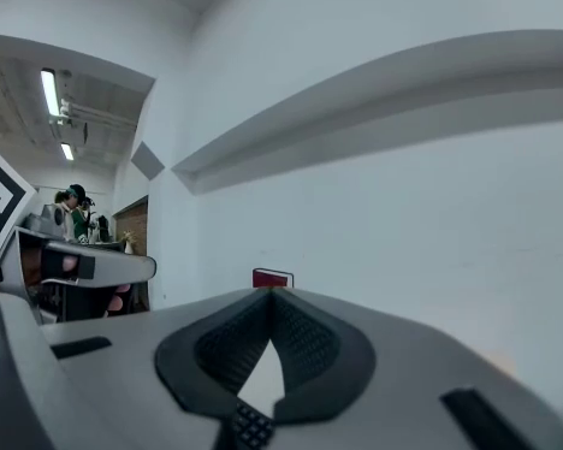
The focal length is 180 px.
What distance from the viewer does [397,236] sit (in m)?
0.412

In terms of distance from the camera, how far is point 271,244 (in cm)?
65.4

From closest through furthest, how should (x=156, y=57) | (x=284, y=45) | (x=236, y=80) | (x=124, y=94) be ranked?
(x=284, y=45), (x=236, y=80), (x=156, y=57), (x=124, y=94)

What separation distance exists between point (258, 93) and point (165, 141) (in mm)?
729

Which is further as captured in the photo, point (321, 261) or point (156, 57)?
point (156, 57)

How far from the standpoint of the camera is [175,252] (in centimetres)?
92.3

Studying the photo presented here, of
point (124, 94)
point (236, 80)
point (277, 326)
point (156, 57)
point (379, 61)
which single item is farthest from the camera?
point (124, 94)

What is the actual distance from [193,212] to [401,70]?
1.114 meters

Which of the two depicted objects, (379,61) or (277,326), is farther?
(379,61)

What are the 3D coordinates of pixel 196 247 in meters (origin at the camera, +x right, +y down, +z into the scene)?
(-0.481, 0.136, 0.979)

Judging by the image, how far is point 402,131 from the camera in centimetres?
37.8

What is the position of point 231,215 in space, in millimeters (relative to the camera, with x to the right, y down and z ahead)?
(-221, -38, 787)

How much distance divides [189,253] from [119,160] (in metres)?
4.164

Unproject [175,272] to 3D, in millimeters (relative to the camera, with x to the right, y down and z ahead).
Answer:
(-587, 279, 918)

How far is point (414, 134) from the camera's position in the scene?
1.186 feet

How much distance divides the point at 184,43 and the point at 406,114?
64.98 inches

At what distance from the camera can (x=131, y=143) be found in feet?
7.580

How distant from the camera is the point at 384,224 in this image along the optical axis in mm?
430

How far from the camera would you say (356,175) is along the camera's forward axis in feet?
1.522

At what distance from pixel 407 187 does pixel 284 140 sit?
1.380ft

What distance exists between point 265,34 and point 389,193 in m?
0.669

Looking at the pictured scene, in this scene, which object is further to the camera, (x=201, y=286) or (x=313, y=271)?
(x=201, y=286)

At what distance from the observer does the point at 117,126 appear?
6.540 ft
